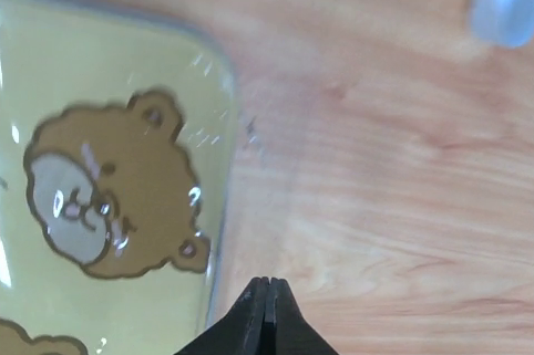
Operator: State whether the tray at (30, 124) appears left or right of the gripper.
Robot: Left
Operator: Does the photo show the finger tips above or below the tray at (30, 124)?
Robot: Below
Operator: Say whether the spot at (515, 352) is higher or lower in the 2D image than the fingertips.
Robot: Lower
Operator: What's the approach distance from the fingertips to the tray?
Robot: Approximately 2.5 cm
